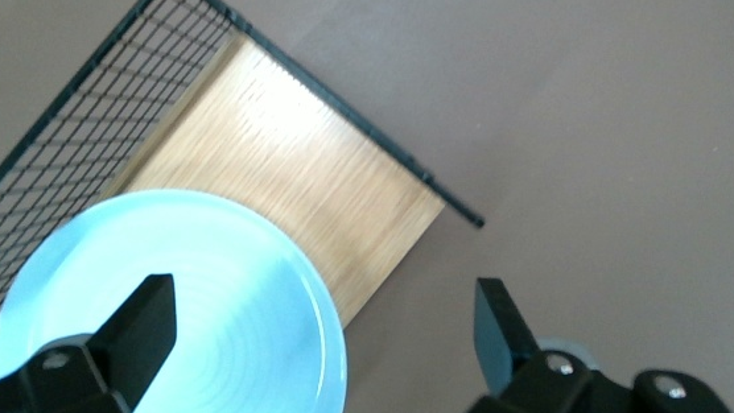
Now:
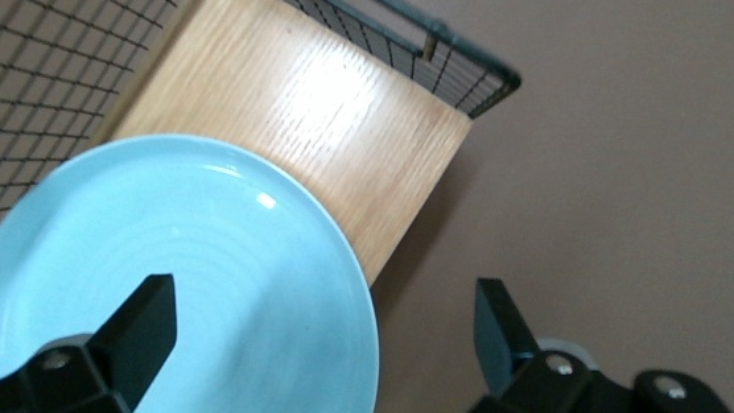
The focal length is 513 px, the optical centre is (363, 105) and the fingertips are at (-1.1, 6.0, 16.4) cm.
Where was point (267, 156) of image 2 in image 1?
[266, 213]
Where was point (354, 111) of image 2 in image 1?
[347, 181]
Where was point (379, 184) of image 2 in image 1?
[361, 245]
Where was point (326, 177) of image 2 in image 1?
[317, 235]
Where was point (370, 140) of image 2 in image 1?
[357, 208]
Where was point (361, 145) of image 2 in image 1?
[349, 212]
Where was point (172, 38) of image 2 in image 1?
[195, 97]
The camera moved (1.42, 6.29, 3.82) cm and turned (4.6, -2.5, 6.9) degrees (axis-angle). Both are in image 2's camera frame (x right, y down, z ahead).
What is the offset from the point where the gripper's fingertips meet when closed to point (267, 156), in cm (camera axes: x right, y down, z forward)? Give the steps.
Match in image 1: (266, 213)
Lens distortion: small
Without the rotation = (266, 213) rotated by (-4.6, 2.5, -6.9) degrees = (303, 266)
Shift in y = 266 - 156 = 110 px
Pixels from centre = 266 - 105 = 161 px
Depth = (focal length * move down - pixels from centre * move ahead) / shift = (513 * 6.29 - 161 * 3.82) / 110 = (3226.77 - 615.02) / 110 = 2611.75 / 110 = 23.7 cm
Right of the camera = (x - centre x) * depth / focal length = (267 - 363) * 23.7 / 513 = -4.4 cm
Down from the camera = (y - centre y) * depth / focal length = (156 - 105) * 23.7 / 513 = 2.4 cm
From the fingertips = (right, down, depth) - fingertips = (-4.4, 2.4, 23.7) - (-1.1, 6.0, 16.4) = (-3.3, -3.6, 7.3) cm
Is that point where the fingertips would close? no
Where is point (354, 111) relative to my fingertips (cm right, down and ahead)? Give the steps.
Match in image 1: (347, 181)
Lens distortion: small
Without the rotation = (347, 181) rotated by (-4.6, 2.5, -6.9) degrees = (381, 224)
Shift in y = 224 - 111 = 113 px
Pixels from centre = 224 - 105 = 119 px
Depth = (focal length * move down - pixels from centre * move ahead) / shift = (513 * 6.29 - 119 * 3.82) / 113 = (3226.77 - 454.58) / 113 = 2772.19 / 113 = 24.5 cm
Right of the camera = (x - centre x) * depth / focal length = (354 - 363) * 24.5 / 513 = -0.4 cm
Down from the camera = (y - centre y) * depth / focal length = (111 - 105) * 24.5 / 513 = 0.3 cm
From the fingertips = (right, down, depth) - fingertips = (-0.4, 0.3, 24.5) - (-1.1, 6.0, 16.4) = (0.7, -5.7, 8.1) cm
Is that point where the fingertips would close? no
